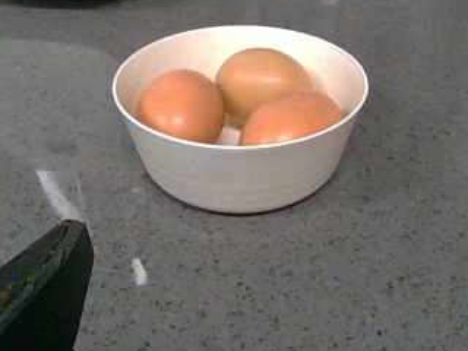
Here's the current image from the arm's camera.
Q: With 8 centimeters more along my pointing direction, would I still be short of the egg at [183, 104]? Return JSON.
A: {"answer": true}
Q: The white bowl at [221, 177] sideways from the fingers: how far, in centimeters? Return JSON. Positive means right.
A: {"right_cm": -2.9}
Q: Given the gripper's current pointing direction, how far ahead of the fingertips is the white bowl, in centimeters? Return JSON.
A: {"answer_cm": 11.8}
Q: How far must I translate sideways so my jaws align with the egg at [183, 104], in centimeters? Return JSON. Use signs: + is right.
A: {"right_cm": -4.8}
